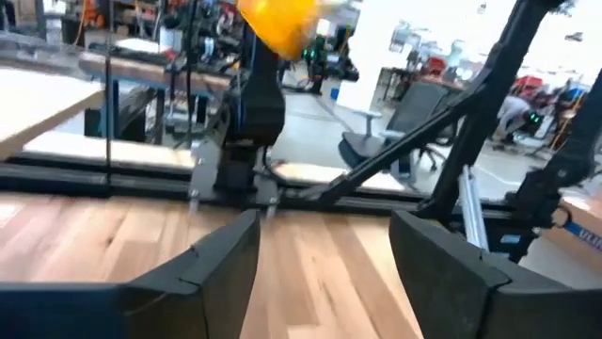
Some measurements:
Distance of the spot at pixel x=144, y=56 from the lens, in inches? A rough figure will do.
52 inches from the camera.
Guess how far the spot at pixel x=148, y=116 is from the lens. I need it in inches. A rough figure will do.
Close to 82 inches.
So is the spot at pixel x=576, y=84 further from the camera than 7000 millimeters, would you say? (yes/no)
No
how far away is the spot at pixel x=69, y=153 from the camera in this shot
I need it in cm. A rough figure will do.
Somewhere near 43 centimeters.
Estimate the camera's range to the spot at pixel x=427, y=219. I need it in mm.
That's 539 millimeters.
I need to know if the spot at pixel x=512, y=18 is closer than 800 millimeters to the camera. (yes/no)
Yes
